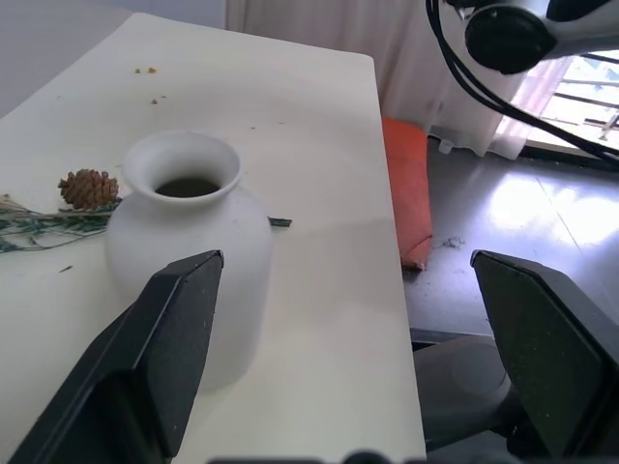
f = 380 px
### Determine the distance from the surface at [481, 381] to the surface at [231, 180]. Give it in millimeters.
313mm

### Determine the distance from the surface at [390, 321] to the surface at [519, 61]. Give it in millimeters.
206mm

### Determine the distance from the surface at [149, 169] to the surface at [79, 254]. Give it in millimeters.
154mm

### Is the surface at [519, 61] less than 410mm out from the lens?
yes

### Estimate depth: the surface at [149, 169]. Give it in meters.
0.162m

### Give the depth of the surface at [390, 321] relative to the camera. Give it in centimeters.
27.5cm

